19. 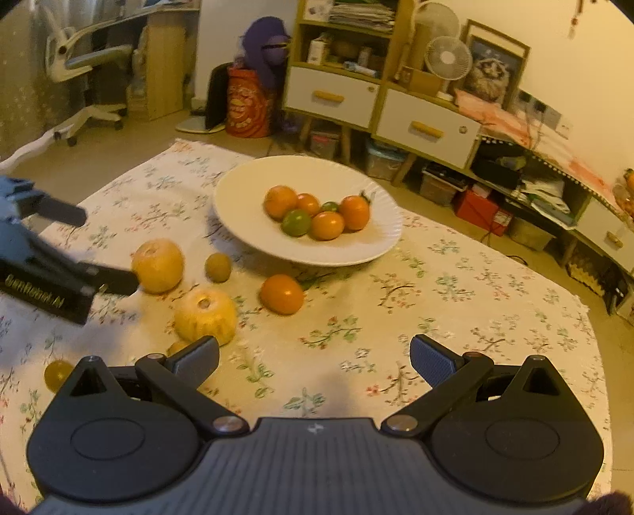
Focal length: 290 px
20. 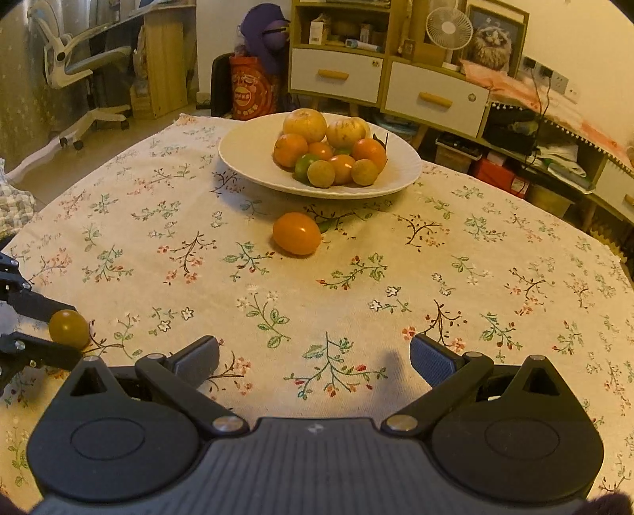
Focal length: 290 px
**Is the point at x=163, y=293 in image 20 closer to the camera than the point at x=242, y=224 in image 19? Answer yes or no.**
Yes.

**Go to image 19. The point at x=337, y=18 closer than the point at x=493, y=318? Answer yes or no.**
No.

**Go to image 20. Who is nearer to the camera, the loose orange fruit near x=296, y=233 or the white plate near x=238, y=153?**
loose orange fruit

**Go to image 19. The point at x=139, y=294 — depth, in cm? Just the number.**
24.4

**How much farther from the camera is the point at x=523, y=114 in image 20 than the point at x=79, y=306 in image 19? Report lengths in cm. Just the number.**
61.2

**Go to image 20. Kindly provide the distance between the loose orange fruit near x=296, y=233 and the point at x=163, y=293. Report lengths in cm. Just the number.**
11.0

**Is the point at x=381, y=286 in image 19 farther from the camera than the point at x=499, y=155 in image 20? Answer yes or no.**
No.

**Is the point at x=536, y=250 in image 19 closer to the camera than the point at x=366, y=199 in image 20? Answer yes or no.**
No.

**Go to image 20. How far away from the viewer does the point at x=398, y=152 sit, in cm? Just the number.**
31.3

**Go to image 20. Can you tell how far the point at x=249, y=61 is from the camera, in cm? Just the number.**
105.1

